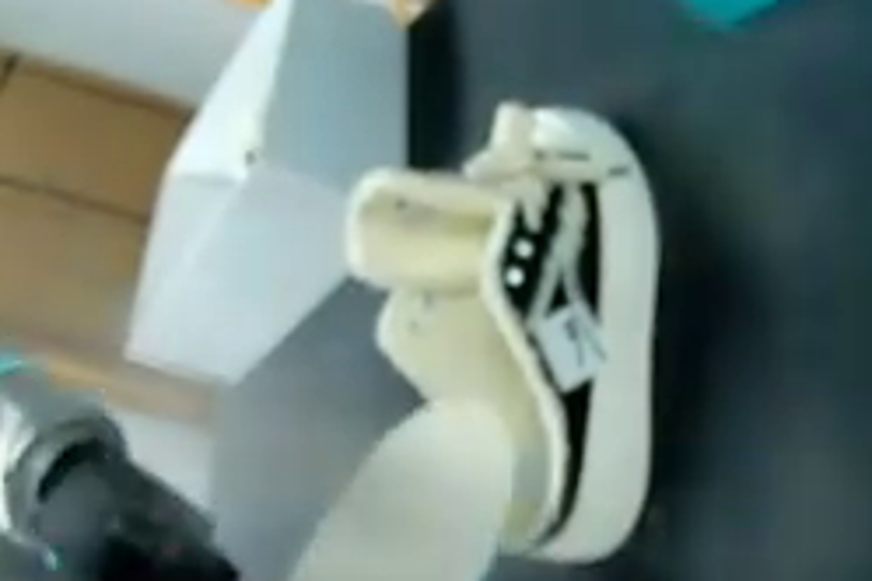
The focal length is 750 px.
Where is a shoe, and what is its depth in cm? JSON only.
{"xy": [516, 264], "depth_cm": 33.2}
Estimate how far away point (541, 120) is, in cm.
40.2
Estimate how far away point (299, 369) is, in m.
0.731
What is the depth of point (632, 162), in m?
0.390
